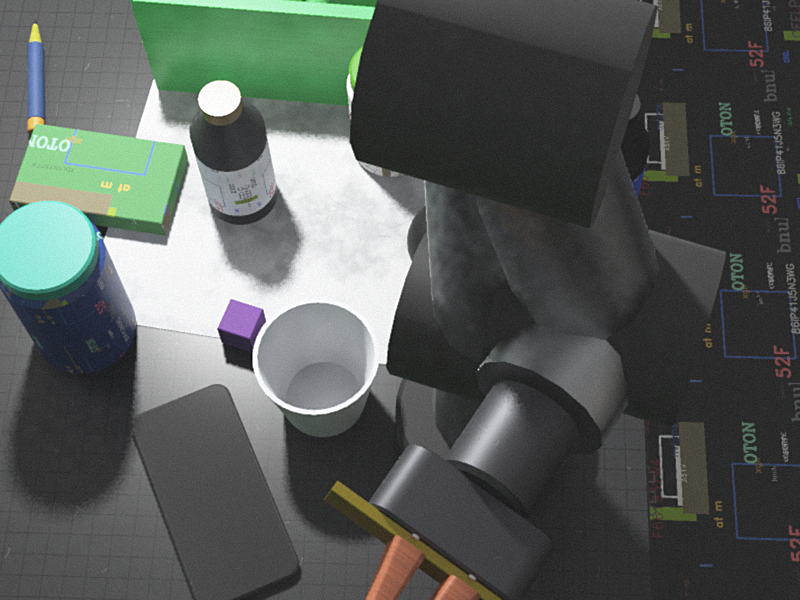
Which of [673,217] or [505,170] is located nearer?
[505,170]

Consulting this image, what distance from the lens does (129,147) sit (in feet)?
3.725

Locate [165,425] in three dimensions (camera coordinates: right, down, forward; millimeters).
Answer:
(-173, 93, 1044)

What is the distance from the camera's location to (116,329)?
1.039 m

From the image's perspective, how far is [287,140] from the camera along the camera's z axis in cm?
115.9

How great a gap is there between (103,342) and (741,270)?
1339mm

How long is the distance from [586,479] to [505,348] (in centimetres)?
32.1

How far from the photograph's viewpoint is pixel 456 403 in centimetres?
92.7

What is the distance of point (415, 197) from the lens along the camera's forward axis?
3.718ft

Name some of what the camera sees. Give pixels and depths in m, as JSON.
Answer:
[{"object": "bottle", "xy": [233, 155], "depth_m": 1.038}, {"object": "marker", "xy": [35, 79], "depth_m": 1.176}]

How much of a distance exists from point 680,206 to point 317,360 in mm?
1255

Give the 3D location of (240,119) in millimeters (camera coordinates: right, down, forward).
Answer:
(-116, -131, 1028)

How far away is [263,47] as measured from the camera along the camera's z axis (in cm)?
111.2

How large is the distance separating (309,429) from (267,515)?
68mm

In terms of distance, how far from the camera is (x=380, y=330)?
1.083 m

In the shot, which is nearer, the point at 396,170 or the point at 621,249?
the point at 396,170

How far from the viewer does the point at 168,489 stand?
102.3cm

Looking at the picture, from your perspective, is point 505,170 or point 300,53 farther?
point 300,53
